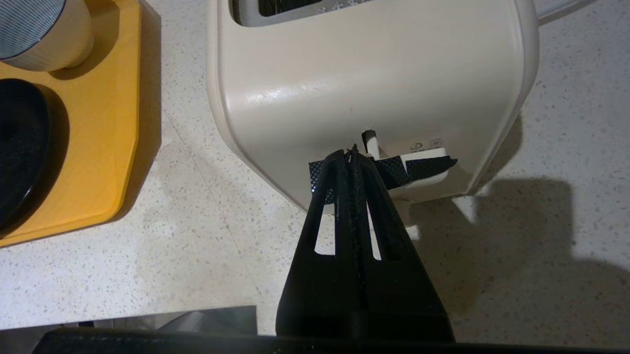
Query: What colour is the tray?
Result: Yellow-orange
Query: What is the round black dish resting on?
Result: A tray
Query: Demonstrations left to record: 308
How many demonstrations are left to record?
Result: There are 308 demonstrations left to record.
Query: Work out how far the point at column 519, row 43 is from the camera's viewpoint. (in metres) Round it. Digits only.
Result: 0.10
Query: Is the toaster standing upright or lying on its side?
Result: The toaster is standing upright.
